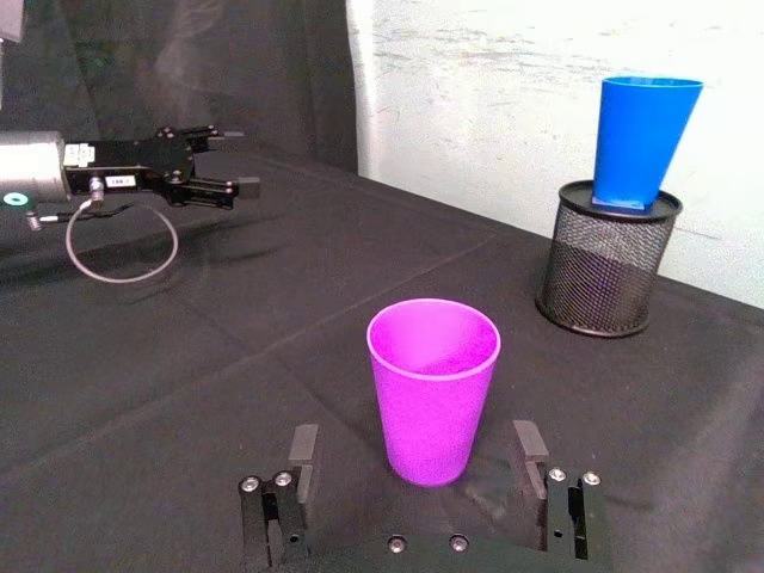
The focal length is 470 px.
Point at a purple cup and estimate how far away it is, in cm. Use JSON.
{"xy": [433, 346], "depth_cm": 26.3}
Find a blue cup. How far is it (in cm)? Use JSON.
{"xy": [646, 112], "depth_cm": 30.3}
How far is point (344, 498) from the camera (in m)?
0.239
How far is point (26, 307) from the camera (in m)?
0.403
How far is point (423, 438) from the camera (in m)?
0.218
